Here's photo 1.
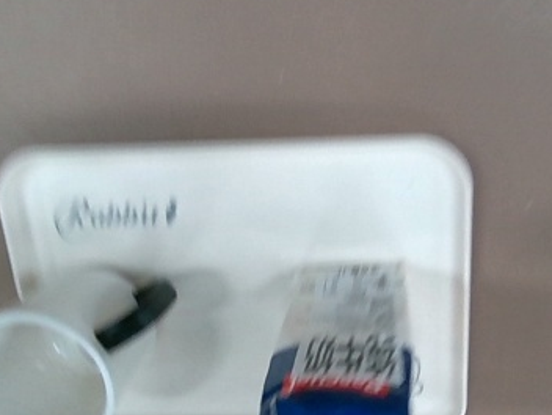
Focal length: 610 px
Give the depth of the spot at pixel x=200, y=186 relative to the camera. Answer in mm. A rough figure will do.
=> 400 mm
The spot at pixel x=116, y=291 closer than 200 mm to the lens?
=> no
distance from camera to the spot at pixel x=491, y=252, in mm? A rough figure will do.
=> 381 mm
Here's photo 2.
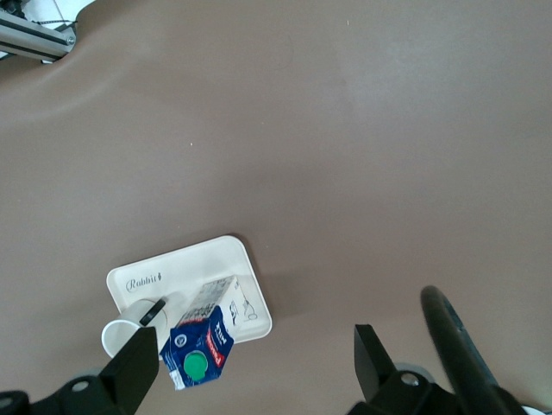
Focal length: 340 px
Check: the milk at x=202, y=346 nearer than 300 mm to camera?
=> no
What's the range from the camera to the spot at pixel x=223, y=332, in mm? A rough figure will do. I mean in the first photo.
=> 426 mm
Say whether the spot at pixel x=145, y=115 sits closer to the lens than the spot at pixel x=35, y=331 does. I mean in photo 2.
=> yes
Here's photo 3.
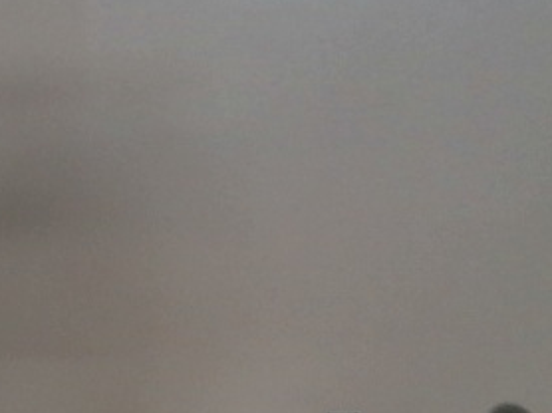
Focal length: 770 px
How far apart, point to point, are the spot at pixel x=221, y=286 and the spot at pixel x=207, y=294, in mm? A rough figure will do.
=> 14 mm
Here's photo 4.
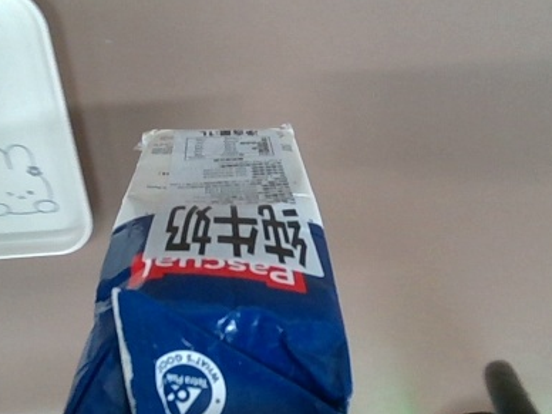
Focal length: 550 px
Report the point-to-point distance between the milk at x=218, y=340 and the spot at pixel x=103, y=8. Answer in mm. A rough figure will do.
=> 337 mm
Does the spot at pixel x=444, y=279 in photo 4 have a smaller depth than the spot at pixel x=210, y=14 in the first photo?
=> no
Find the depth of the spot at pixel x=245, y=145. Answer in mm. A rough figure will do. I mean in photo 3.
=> 640 mm
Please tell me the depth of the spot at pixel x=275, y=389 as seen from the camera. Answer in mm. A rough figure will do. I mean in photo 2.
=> 702 mm
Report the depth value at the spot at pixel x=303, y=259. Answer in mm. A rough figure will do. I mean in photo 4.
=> 152 mm
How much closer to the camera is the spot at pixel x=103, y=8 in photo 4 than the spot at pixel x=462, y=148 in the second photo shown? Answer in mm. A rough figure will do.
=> 150 mm
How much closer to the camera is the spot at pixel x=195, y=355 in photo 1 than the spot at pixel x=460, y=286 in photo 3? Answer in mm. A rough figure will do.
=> 271 mm
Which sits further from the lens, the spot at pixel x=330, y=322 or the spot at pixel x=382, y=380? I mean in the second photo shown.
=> the spot at pixel x=330, y=322
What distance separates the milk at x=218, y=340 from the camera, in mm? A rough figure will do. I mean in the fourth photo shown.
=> 117 mm
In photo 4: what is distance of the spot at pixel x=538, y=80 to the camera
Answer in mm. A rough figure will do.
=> 436 mm
